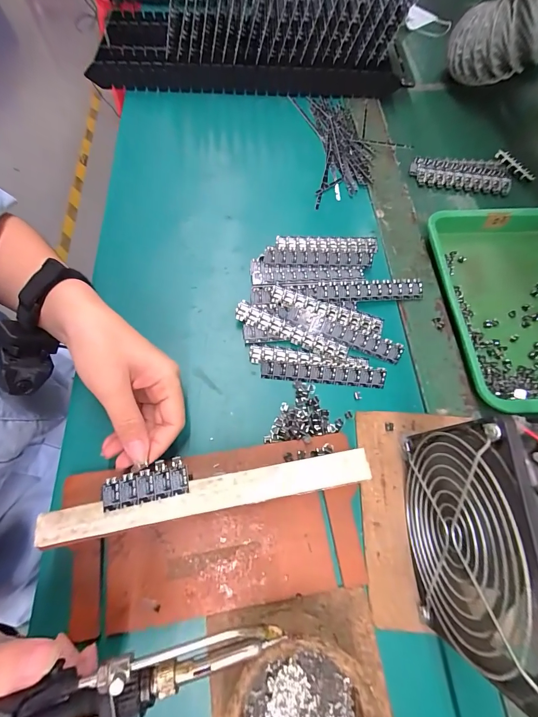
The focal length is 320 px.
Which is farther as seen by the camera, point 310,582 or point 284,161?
point 284,161

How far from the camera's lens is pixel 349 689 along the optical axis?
8.89 inches

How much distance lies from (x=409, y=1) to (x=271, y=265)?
378mm

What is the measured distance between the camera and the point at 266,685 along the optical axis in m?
0.223

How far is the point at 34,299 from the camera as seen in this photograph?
0.232 meters

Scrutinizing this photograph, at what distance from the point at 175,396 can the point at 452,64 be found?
0.573 meters

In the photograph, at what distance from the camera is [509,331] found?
1.057 feet

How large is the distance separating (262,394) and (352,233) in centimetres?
20.3

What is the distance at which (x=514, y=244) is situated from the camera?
35.8 cm

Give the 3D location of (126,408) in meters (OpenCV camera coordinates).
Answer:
(-0.096, 0.032, 0.215)

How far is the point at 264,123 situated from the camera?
408 mm

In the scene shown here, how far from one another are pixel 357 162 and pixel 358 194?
47 mm

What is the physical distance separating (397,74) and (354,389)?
454 mm

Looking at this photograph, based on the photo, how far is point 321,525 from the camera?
24.9cm

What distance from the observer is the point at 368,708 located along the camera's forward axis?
0.197m

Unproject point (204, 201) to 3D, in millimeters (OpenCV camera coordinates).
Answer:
(-76, -185, 357)

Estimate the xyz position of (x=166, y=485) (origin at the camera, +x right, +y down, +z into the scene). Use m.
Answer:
(-0.069, 0.083, 0.219)

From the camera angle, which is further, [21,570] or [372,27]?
[372,27]

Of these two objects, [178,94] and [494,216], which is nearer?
[494,216]

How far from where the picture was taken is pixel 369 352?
0.984ft

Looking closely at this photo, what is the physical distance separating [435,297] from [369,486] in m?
0.196

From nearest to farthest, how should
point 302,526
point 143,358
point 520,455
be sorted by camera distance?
point 520,455 → point 143,358 → point 302,526

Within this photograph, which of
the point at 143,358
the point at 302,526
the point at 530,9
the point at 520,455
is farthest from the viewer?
the point at 530,9
